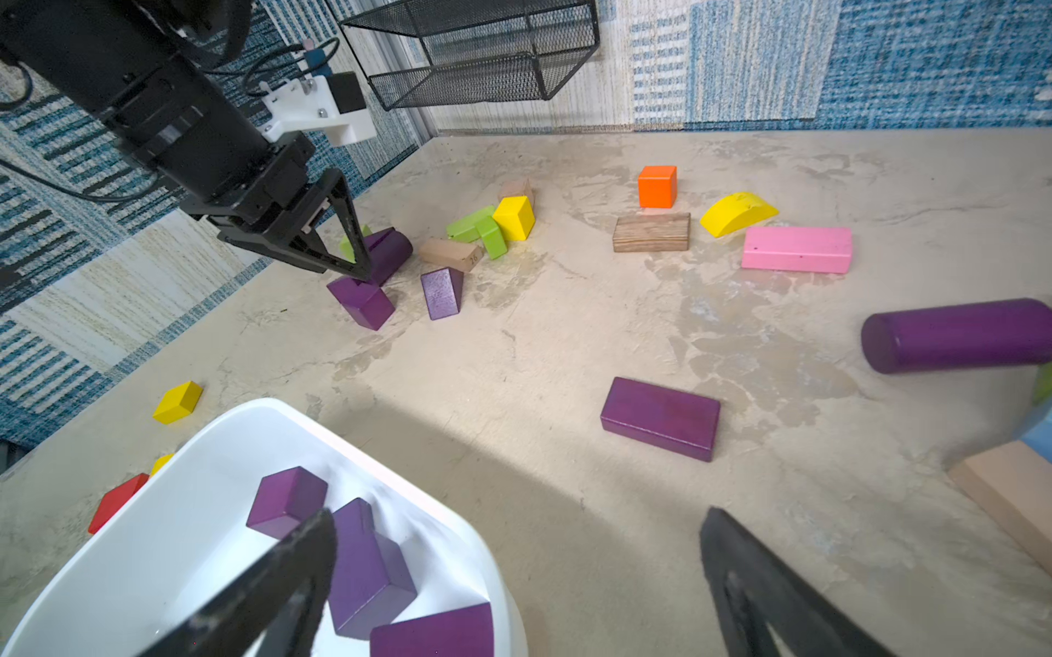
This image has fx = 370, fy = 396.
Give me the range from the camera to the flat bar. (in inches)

about 8.0 inches

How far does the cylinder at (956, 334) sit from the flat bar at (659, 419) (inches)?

about 5.5 inches

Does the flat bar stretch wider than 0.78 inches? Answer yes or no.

yes

